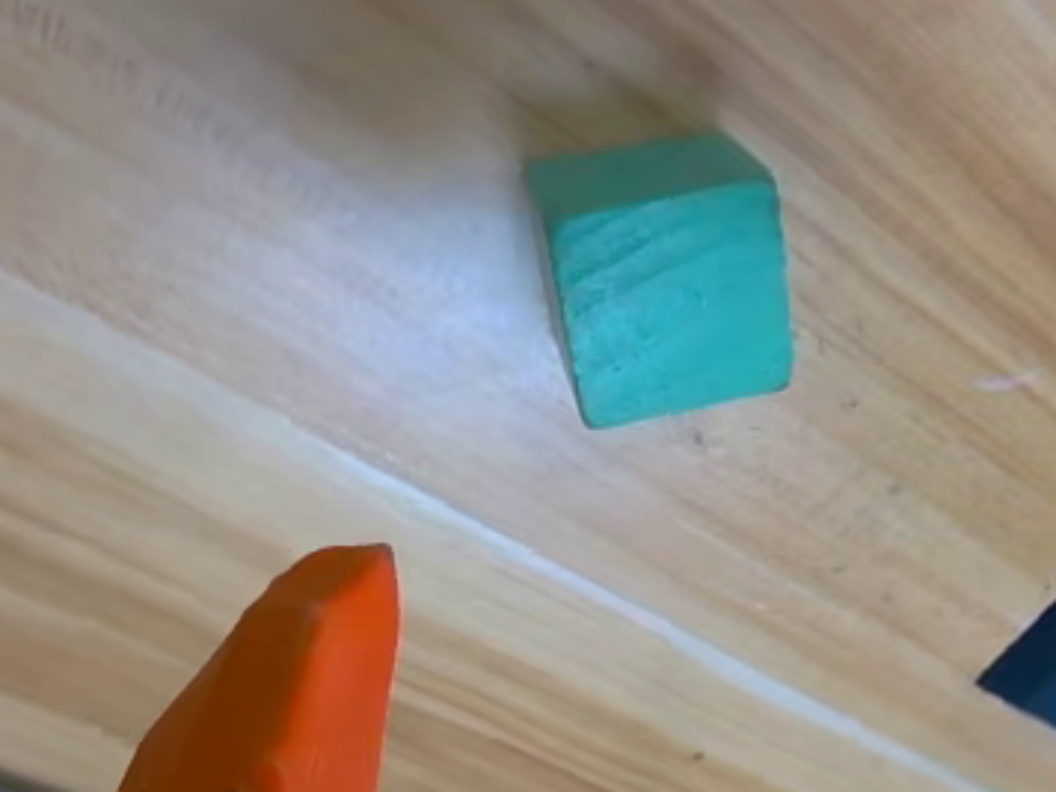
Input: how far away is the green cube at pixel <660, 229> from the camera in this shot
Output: The green cube at pixel <660, 229> sits about 19.9 centimeters away.
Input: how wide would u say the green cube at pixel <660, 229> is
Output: Maybe 3.9 centimeters.
